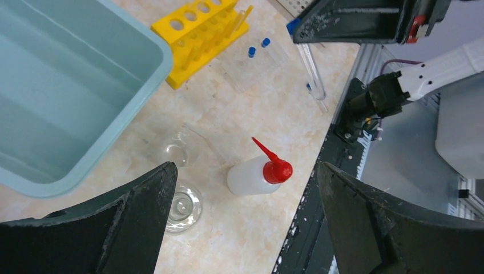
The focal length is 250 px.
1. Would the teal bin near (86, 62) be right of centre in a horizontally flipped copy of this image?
Yes.
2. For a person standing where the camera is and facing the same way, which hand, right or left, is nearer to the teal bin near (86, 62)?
Left.
